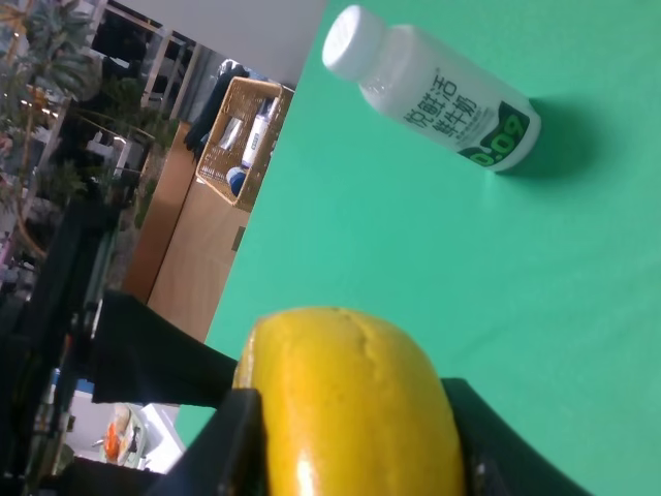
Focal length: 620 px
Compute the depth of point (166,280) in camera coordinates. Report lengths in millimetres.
Around 3362 millimetres
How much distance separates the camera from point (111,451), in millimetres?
Around 1606 millimetres
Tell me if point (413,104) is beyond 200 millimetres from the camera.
Yep
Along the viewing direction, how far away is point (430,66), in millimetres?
Around 365 millimetres
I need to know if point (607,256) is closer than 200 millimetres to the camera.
Nope
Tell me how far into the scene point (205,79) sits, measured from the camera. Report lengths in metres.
Around 4.012 metres
